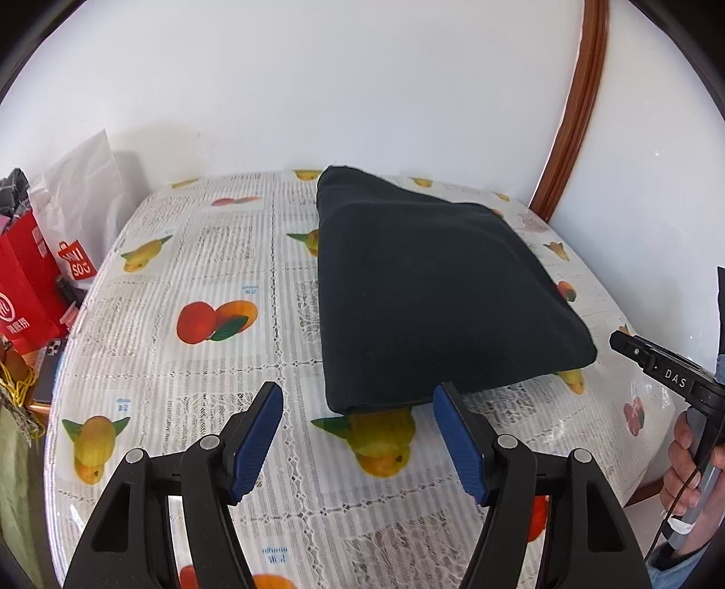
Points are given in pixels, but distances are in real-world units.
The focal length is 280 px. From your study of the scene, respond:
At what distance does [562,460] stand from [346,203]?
30.6 centimetres

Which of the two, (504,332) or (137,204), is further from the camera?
(137,204)

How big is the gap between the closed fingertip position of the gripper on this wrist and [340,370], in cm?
5.7

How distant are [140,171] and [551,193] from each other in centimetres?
103.0

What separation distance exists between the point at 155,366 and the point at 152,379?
1.3 centimetres

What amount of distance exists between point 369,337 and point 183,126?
518 mm

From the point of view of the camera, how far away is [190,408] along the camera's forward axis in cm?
18.1

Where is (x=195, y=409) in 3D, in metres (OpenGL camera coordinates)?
(-0.127, -0.074, -0.182)

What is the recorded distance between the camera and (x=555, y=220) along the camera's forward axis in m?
0.639

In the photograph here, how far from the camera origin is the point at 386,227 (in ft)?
0.886

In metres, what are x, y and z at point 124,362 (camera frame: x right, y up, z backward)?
(-0.219, -0.045, -0.190)

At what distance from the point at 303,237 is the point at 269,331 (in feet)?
0.500

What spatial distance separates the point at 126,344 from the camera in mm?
202

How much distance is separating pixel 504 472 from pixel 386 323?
0.492 feet

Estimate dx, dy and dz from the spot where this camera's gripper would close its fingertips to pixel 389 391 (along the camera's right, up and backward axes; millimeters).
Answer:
(21, -17, -52)

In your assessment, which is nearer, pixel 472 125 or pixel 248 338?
pixel 248 338

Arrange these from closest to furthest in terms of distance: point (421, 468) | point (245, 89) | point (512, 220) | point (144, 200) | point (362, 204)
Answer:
point (421, 468) < point (362, 204) < point (245, 89) < point (144, 200) < point (512, 220)

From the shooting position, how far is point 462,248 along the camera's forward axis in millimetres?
265

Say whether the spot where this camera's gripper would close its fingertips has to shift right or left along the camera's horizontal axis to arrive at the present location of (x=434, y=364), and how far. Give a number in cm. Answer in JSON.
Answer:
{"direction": "right", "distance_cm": 5.5}

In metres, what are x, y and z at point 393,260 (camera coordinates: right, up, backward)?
(0.030, 0.047, -0.241)

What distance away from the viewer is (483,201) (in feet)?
1.799

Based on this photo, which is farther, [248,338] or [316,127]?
[316,127]

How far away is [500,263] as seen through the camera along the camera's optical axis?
26.0 centimetres

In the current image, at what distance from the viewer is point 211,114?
1.165 feet

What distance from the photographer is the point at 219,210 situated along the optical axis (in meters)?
0.363

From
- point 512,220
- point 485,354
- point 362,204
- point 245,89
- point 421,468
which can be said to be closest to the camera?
point 421,468

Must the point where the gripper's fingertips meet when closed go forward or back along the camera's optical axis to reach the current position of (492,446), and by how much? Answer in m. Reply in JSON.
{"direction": "back", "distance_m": 0.061}
